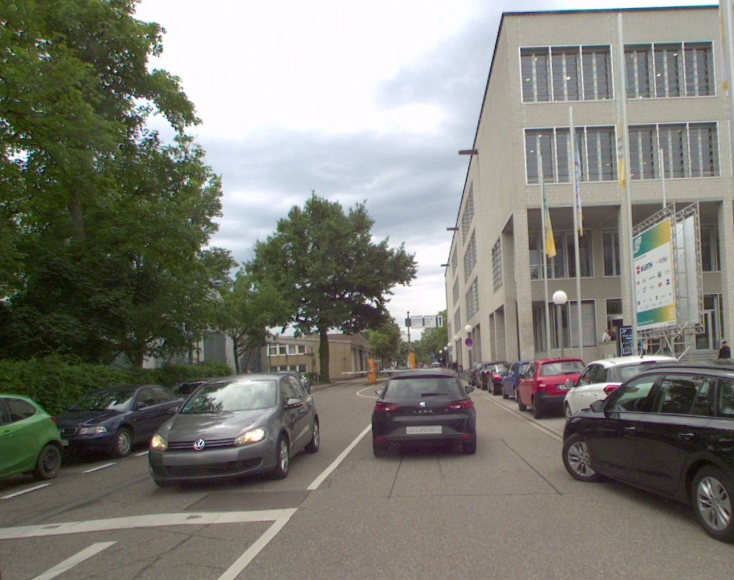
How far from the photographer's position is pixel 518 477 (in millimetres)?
7407

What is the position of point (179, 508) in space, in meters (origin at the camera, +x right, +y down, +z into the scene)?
(-2.01, 2.35, 6.68)

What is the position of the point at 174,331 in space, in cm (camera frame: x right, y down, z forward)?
(-729, 166, 2455)

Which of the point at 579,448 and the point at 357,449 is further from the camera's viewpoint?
the point at 357,449

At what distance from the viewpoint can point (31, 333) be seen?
19.1 metres

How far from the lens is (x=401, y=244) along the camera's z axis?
59.1m

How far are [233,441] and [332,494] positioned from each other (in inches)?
64.0

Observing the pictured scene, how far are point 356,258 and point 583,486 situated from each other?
52927 mm

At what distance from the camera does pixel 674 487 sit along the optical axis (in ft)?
16.8

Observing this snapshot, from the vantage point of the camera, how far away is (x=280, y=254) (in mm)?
59855

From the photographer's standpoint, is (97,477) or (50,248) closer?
(97,477)

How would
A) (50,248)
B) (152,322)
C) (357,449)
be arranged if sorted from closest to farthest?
(357,449)
(50,248)
(152,322)

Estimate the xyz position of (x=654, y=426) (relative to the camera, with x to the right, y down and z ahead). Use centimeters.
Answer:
(275, 127, 545)

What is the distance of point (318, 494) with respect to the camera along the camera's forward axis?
6.99 meters

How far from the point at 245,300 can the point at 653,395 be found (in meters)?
36.6

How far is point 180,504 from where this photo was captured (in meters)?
6.88

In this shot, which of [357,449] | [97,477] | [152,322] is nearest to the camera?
[97,477]

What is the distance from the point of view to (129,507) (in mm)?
6833

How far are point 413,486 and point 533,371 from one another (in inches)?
369

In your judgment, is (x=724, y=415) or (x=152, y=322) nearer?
(x=724, y=415)

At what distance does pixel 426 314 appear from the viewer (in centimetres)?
5180

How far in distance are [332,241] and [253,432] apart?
4984 centimetres

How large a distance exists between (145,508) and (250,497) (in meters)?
1.12
